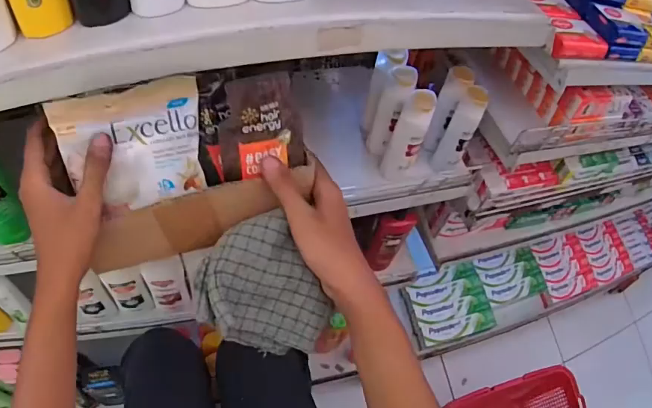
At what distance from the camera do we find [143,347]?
1.751 feet

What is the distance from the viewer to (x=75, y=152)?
321 mm

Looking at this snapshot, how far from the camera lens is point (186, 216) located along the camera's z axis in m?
0.368

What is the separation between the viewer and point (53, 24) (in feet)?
0.917

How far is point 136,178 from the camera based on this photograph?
1.129 feet

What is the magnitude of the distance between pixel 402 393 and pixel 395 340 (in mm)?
51

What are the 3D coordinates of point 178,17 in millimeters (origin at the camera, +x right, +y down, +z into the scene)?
(-105, -143, 314)

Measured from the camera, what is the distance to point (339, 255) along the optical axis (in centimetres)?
37.3

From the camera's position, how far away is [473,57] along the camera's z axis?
2.259 ft

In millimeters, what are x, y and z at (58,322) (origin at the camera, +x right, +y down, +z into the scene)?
(-198, 92, 295)

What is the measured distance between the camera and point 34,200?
30.8 centimetres

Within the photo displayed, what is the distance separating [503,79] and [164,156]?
1.772ft

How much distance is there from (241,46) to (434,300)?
86.4 cm

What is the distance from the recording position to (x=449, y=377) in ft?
3.635

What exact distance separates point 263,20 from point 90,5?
0.132 m

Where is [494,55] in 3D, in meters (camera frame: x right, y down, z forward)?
(0.284, -0.230, 0.679)

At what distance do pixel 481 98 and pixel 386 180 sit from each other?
0.514 feet
